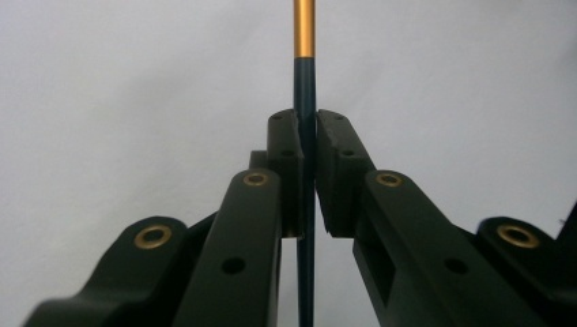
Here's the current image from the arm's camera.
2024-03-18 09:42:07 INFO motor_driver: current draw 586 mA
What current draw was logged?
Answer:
586 mA
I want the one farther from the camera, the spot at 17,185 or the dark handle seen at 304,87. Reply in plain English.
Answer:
Of the spot at 17,185 and the dark handle seen at 304,87, the more remote from the camera is the spot at 17,185.
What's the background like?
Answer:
plain, pale grey-white surface
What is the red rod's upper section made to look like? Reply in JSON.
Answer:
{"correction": "the rod is not red; its lower part is dark blue or black", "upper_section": "shiny gold"}
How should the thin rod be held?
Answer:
gently, by its dark part
